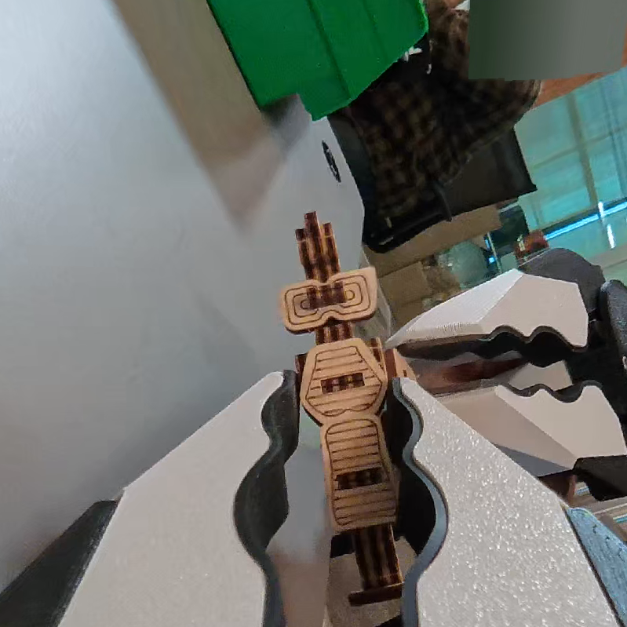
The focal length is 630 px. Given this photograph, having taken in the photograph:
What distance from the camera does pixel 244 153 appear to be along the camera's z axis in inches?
13.40

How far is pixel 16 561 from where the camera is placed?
0.109 m

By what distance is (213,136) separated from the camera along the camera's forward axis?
1.001 feet

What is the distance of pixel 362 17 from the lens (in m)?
0.369

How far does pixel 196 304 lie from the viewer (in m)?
0.220

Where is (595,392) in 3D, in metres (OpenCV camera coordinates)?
(0.096, 0.029, 0.207)

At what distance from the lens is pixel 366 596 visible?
13.4cm

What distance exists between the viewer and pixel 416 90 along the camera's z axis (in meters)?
2.021

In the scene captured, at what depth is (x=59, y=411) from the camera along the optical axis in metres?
0.137

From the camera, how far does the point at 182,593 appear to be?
75mm
